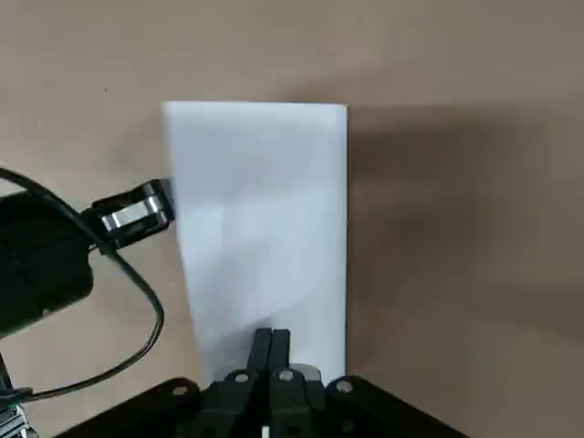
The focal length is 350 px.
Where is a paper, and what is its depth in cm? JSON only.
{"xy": [260, 168], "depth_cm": 17.2}
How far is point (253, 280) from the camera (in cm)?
17.8
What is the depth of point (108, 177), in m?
0.397
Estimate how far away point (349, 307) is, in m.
0.263
